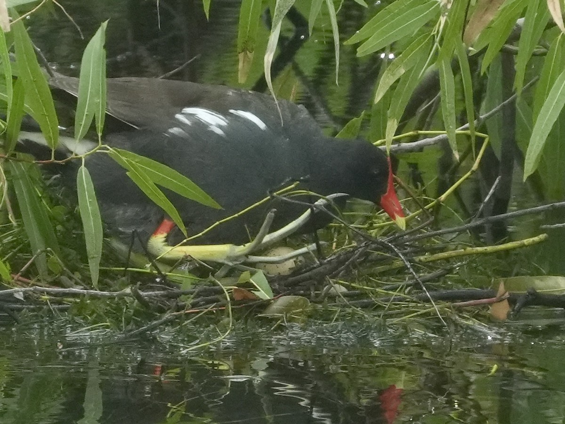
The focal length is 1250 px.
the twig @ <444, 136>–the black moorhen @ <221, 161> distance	7 inches
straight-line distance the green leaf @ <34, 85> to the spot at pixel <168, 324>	7 inches
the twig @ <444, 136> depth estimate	36 inches
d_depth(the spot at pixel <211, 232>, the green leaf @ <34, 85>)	8 inches
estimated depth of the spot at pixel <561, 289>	34 inches
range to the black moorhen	37 inches
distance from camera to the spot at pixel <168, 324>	32 inches
